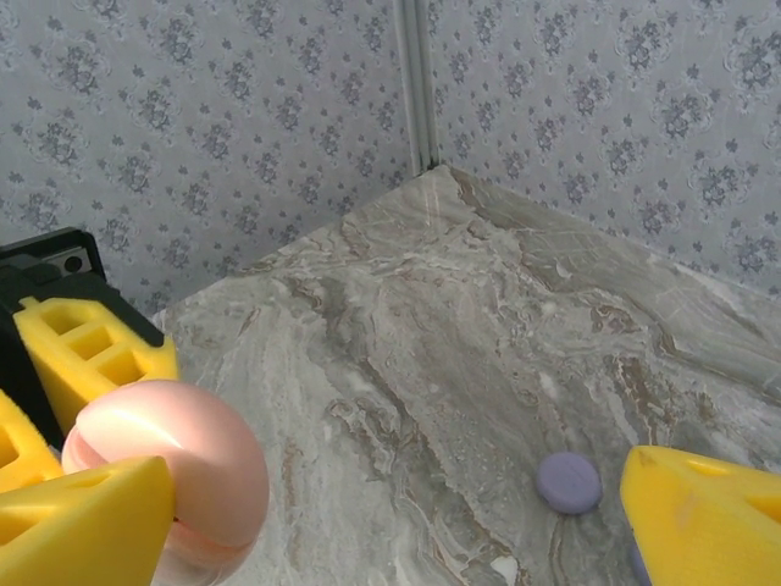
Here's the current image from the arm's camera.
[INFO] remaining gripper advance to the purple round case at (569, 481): 21.1cm.
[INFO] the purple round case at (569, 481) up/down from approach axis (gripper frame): Down 22.8cm.
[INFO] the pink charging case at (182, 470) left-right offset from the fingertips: Left 4.4cm.
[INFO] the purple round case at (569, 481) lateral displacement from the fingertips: Right 14.2cm.
